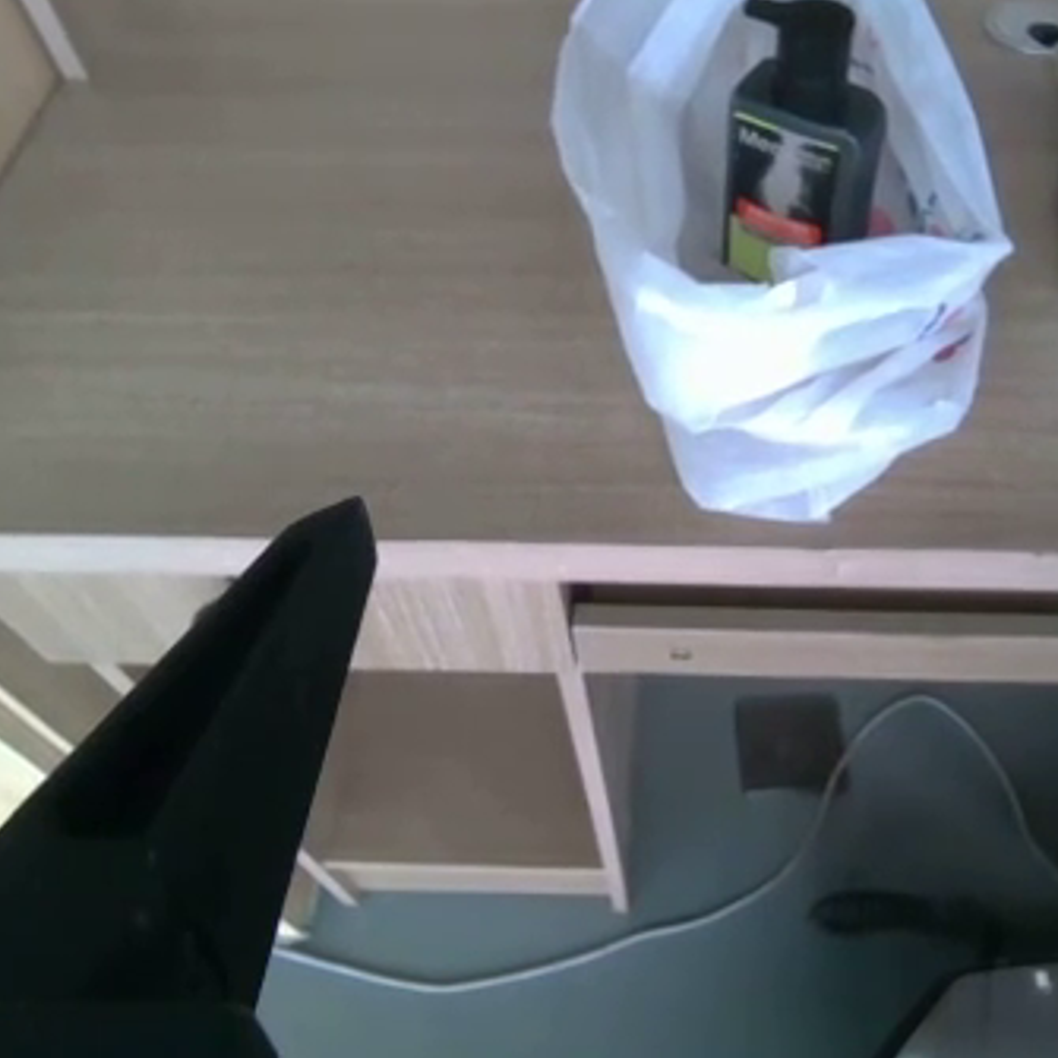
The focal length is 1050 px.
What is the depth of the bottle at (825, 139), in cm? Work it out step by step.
Actual size ≈ 6.4 cm
Endpoints: (731, 136), (882, 142)
Apparent size = √((882 - 731)² + (142 - 136)²) = 151 px
Depth = focal length × actual size / apparent size = 1050 × 6.4 / 151 = 44.5 cm
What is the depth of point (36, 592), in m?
0.496
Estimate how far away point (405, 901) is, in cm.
104.0
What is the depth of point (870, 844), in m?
1.059
